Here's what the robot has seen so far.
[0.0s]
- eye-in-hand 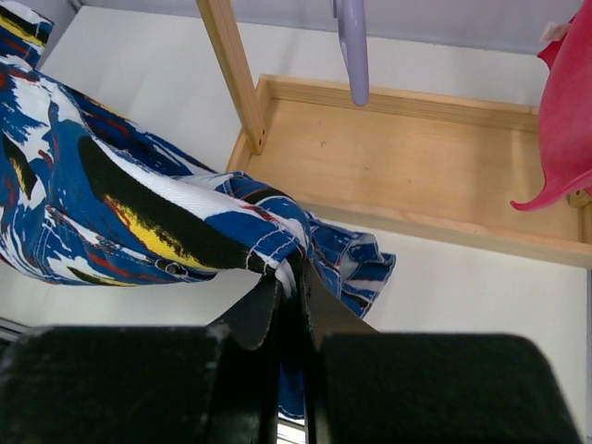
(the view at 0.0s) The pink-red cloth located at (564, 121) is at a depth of forty-three centimetres.
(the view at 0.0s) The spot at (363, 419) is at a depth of three centimetres.
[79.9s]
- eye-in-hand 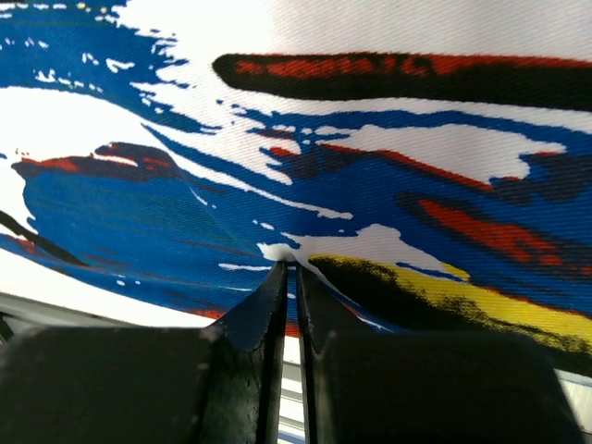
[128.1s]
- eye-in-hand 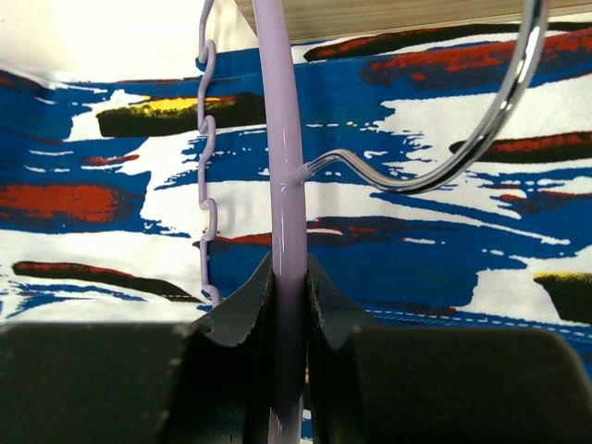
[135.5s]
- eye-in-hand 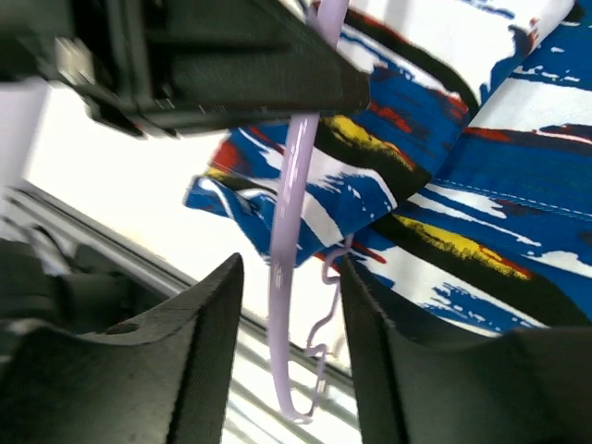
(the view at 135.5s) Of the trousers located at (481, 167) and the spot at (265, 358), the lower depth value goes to the trousers located at (481, 167).
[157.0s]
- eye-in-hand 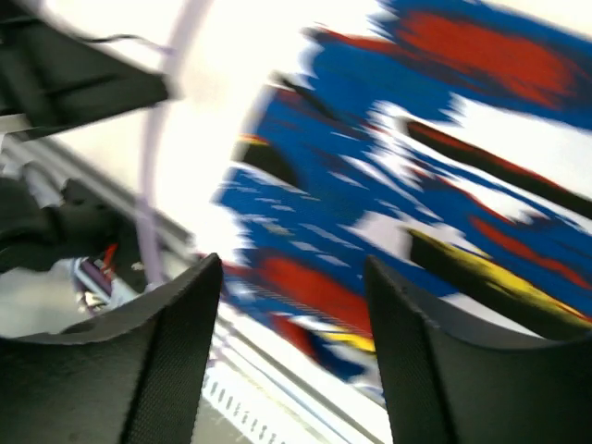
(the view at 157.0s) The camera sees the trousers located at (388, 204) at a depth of twenty-four centimetres.
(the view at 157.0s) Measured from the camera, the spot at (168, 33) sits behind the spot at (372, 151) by fifteen centimetres.
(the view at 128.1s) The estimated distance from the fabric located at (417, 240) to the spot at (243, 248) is nine centimetres.
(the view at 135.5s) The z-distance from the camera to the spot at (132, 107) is eleven centimetres.
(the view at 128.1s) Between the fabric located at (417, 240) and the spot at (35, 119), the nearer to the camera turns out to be the fabric located at (417, 240).
